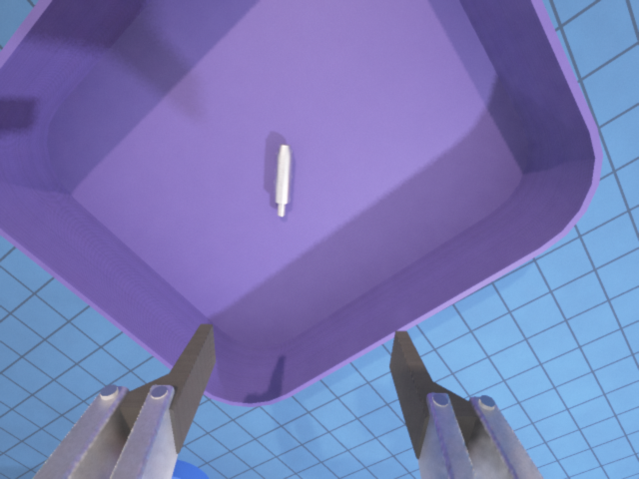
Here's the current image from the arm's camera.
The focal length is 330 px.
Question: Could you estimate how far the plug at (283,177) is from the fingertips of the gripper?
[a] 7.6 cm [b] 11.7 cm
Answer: b

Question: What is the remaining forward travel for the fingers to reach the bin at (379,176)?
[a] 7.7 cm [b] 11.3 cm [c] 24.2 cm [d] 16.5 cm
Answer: b

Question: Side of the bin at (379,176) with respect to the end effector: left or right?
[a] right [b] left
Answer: a

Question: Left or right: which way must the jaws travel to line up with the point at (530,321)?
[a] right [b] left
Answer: a

